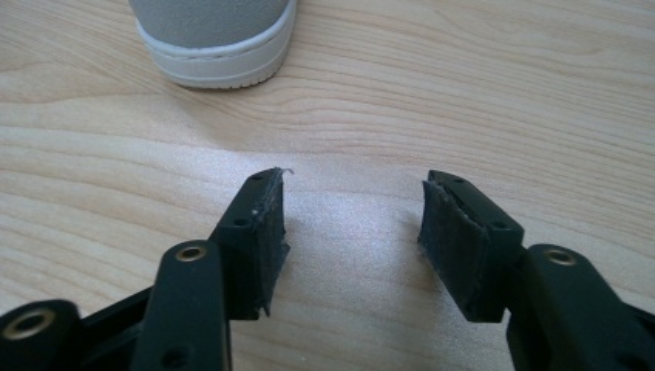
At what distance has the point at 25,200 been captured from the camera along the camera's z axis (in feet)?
0.375

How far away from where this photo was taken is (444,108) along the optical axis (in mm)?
136

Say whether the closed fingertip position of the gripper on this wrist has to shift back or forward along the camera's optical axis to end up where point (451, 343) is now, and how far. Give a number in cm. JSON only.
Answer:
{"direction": "back", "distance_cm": 1.7}

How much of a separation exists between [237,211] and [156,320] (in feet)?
0.094

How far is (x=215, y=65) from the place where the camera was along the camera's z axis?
12.2 cm

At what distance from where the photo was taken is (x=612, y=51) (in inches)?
6.08

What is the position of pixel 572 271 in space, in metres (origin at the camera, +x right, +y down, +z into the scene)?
(0.044, 0.015, 0.059)

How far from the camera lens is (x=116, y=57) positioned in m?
0.148

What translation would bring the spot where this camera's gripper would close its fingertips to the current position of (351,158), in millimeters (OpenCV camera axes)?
(0, -16, 12)

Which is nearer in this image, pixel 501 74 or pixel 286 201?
pixel 286 201

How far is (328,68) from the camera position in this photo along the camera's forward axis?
14.6cm

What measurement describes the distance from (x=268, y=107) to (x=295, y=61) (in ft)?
0.094

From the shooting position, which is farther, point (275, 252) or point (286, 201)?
point (286, 201)

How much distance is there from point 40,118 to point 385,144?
0.444ft

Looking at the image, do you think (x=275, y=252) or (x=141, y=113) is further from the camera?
(x=141, y=113)

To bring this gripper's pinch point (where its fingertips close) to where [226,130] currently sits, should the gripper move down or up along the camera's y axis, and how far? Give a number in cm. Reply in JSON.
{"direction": "up", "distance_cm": 2.8}

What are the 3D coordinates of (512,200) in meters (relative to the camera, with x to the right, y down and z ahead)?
(0.065, 0.005, 0.117)

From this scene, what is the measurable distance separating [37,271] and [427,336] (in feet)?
0.391

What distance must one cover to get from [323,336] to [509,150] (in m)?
0.095

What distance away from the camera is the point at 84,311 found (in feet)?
0.319

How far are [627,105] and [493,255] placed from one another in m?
0.126

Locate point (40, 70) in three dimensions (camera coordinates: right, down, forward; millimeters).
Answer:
(-123, -50, 144)

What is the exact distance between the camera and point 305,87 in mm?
141

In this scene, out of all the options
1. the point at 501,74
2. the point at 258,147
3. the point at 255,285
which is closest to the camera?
the point at 255,285

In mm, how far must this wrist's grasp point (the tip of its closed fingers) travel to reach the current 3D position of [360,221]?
6

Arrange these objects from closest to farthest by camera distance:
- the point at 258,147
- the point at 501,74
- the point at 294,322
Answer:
the point at 294,322, the point at 258,147, the point at 501,74

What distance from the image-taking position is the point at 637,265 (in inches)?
4.20
